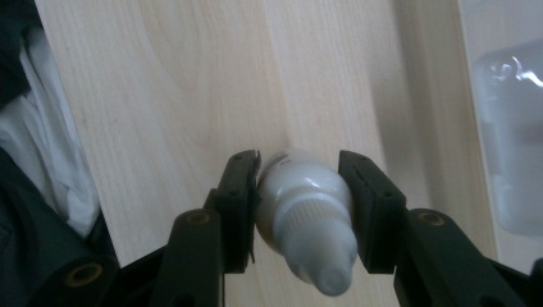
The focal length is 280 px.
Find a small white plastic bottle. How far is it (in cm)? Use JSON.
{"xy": [305, 197], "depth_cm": 7.7}
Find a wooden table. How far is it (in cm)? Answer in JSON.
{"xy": [160, 96], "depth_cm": 14.4}
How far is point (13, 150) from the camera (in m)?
0.203
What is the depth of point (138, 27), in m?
0.139
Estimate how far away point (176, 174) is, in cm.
15.0
